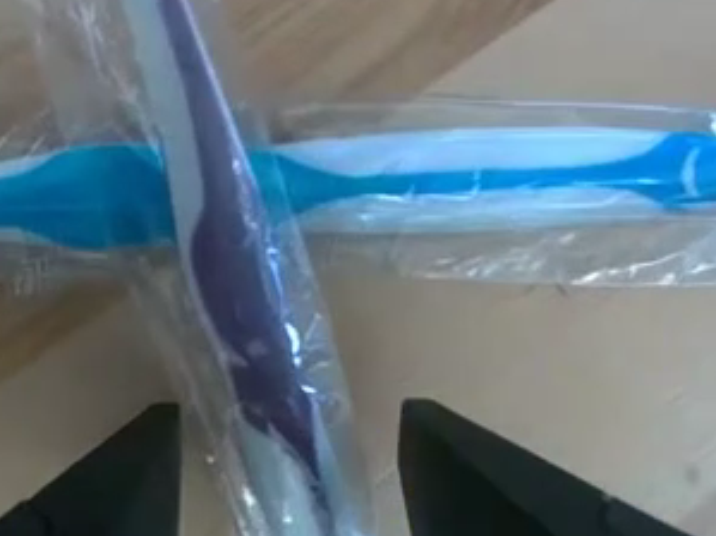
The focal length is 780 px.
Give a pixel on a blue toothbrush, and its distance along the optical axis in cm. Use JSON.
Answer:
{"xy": [56, 202], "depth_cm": 8.2}

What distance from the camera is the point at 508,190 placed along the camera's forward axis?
11.0 centimetres

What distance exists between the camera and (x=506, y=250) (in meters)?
0.119

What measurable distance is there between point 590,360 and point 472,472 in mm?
51

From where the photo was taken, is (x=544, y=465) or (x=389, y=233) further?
(x=389, y=233)

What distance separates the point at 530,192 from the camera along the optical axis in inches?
4.38

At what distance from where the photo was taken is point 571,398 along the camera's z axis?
0.423ft

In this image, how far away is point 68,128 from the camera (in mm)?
94

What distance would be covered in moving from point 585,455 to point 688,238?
3.8 cm

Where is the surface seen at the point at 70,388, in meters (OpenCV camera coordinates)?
(-0.039, 0.016, 0.100)

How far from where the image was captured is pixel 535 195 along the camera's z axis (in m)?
0.112

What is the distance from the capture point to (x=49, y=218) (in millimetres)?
83

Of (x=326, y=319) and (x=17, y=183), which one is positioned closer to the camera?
(x=17, y=183)

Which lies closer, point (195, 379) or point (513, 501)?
point (513, 501)

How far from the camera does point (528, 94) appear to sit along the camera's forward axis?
11.5 cm

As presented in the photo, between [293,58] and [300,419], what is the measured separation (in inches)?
1.85

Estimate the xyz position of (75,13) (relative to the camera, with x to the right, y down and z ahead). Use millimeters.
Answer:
(-35, -31, 91)

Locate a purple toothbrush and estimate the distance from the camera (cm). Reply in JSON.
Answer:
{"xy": [235, 269], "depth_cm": 9.0}

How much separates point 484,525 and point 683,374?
67mm
